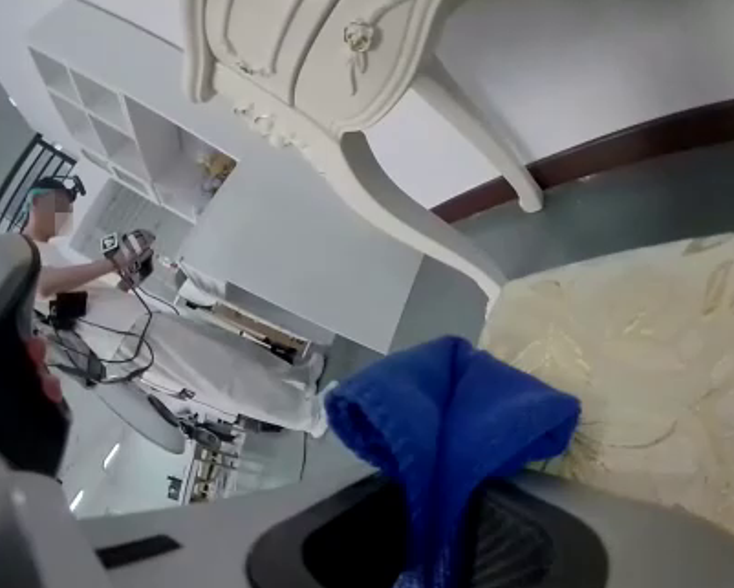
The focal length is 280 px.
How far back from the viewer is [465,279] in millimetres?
843

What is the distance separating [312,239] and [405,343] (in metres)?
0.482

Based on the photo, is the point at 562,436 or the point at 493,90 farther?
the point at 493,90

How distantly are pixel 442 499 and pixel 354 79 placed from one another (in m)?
0.320

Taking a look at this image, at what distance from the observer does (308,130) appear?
36.1 centimetres

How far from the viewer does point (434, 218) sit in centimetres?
46.5

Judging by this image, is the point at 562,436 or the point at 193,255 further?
the point at 193,255

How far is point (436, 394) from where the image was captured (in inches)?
3.75

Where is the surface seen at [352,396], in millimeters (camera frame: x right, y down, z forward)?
(-6, 35, 92)

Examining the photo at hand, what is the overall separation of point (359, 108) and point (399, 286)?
2.738ft

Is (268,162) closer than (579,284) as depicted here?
No

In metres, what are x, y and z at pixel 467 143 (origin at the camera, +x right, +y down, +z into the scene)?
(0.278, -0.455, 0.736)

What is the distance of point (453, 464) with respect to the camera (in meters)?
0.079

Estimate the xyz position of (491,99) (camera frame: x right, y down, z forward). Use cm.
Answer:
(28.6, -50.2, 57.9)

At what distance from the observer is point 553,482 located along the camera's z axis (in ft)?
0.205

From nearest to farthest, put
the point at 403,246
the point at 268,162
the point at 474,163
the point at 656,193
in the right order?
1. the point at 656,193
2. the point at 474,163
3. the point at 268,162
4. the point at 403,246

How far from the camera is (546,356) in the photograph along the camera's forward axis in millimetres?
88

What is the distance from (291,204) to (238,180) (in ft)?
0.611

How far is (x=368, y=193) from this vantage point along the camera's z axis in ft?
1.339

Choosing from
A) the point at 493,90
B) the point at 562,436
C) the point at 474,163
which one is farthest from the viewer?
the point at 474,163

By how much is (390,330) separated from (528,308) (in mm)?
941

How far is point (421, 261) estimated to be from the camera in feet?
3.683

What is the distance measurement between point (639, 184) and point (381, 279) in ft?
2.839
